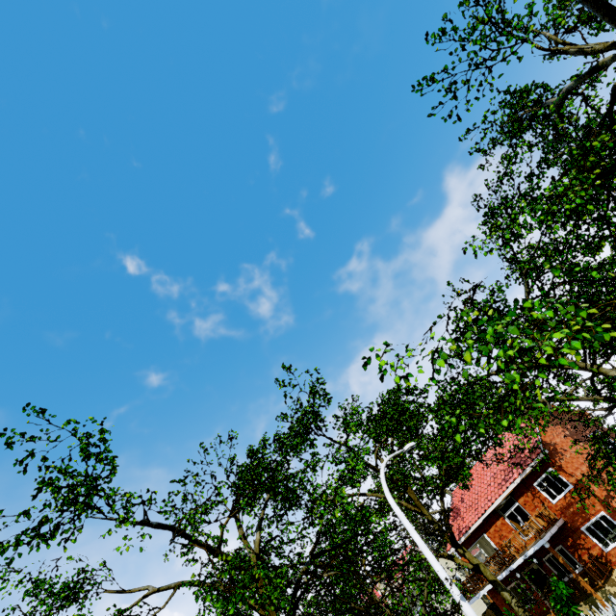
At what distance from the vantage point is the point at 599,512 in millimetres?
18719

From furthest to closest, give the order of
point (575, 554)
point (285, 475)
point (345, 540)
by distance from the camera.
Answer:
point (575, 554), point (285, 475), point (345, 540)

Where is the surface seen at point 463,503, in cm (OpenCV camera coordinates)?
(1423, 1793, 2819)

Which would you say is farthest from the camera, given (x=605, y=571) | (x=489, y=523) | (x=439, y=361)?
(x=489, y=523)

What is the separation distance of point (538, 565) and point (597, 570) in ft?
14.6

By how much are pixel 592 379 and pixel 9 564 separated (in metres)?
20.2

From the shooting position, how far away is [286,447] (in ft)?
43.7

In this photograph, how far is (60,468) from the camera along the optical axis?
29.3 feet

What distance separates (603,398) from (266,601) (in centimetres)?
1524

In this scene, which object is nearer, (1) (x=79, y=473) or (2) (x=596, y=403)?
(1) (x=79, y=473)

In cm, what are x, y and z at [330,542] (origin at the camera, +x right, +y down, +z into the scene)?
(105, 1089, 1431)

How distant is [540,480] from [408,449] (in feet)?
56.6

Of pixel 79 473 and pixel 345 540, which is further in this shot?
pixel 345 540

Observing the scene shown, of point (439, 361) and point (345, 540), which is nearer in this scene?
point (439, 361)

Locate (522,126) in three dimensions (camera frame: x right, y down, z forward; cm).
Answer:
(869, -736, 1249)

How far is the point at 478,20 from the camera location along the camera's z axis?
8320mm

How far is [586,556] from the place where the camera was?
63.3 ft

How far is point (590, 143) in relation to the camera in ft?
25.0

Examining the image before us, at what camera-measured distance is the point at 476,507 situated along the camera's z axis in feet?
82.9

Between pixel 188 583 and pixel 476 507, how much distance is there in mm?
24618

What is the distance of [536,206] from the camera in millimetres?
7098

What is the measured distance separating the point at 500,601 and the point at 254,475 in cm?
2498

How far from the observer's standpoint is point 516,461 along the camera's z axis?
74.6 feet
